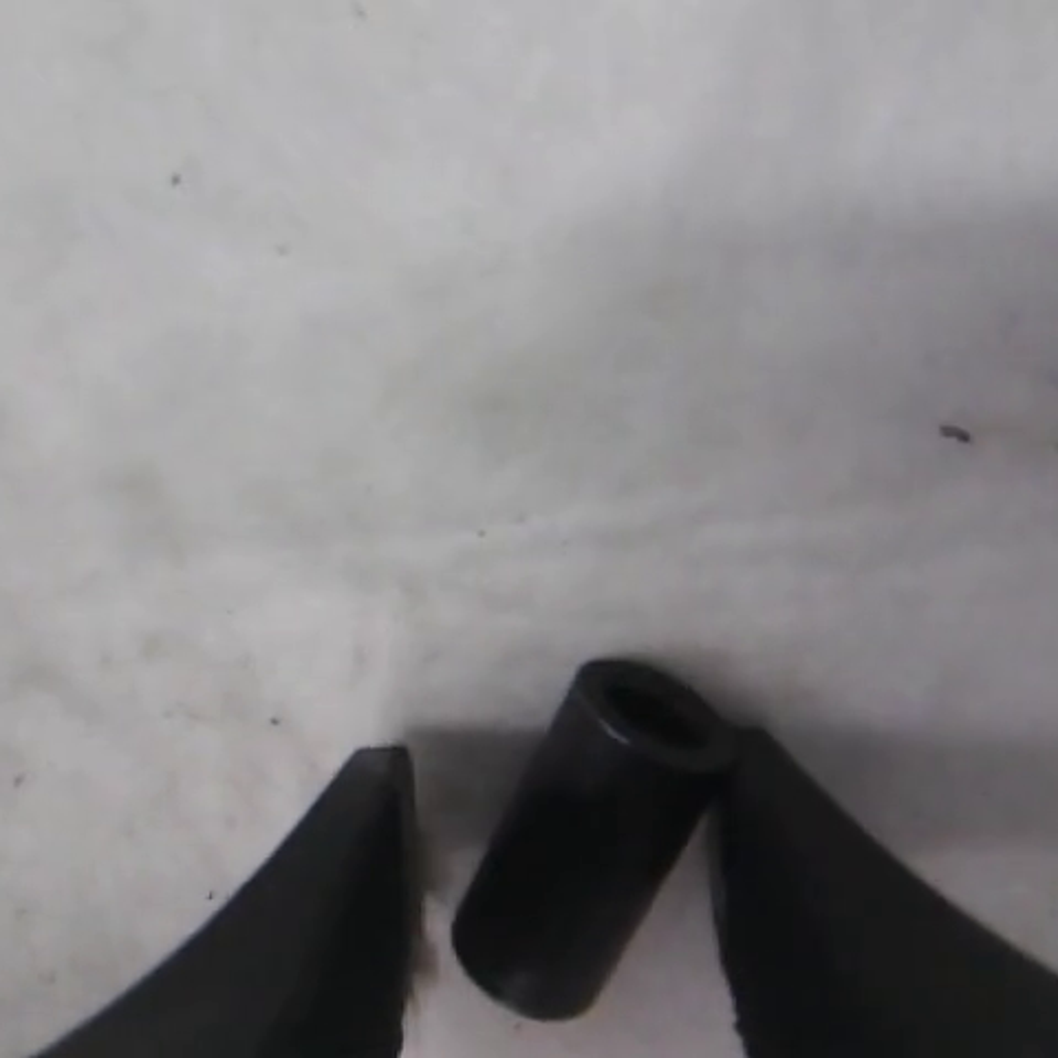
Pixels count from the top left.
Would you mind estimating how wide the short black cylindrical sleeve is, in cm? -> I'd say 1.8cm.
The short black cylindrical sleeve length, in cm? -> I make the short black cylindrical sleeve about 3.9cm.
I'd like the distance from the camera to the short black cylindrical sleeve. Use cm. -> Approximately 10.9cm.
